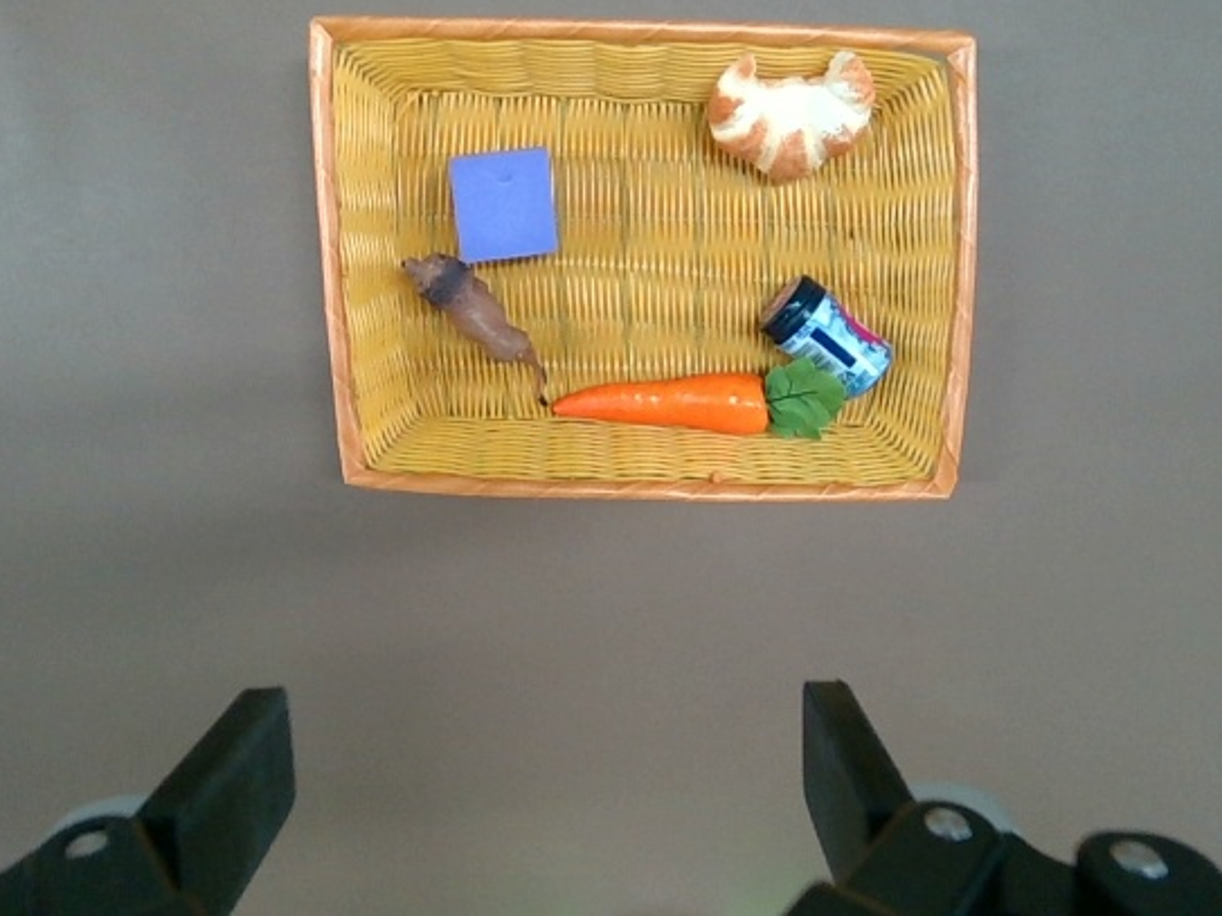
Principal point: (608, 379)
### position of the tan croissant toy wrt camera, x right, y down, z forward, units millimetres?
(107, -151, 520)

